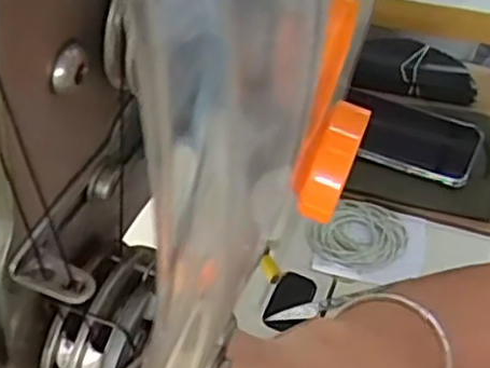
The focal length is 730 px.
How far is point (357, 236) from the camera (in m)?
0.568
